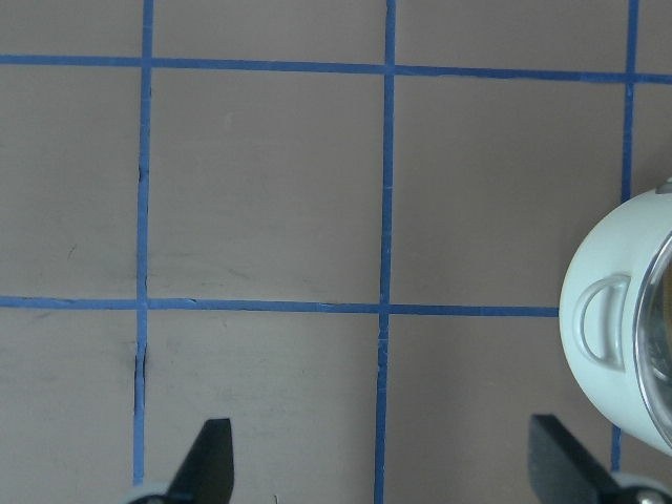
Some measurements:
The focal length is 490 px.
How far off is the pot @ <616, 288> from the fingertips in each gripper direction?
right by 8.1 inches, up by 0.3 inches, forward by 8.6 inches

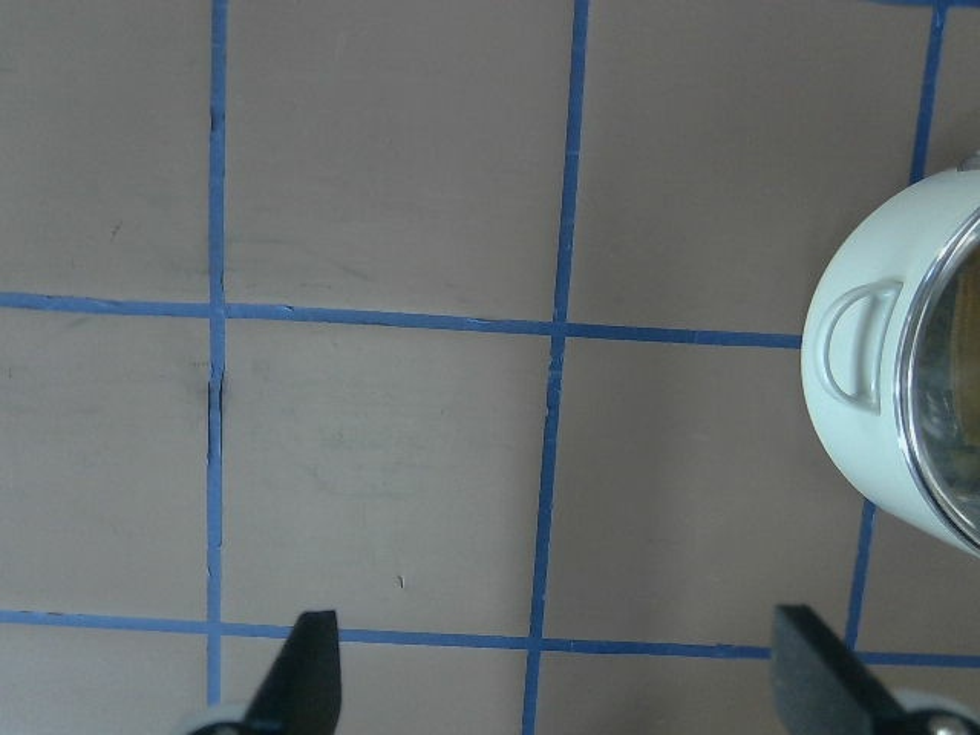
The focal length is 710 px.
How far off is the pot @ <890, 359> from the fingertips in each gripper direction?
right by 8.0 inches, up by 1.6 inches, forward by 9.0 inches

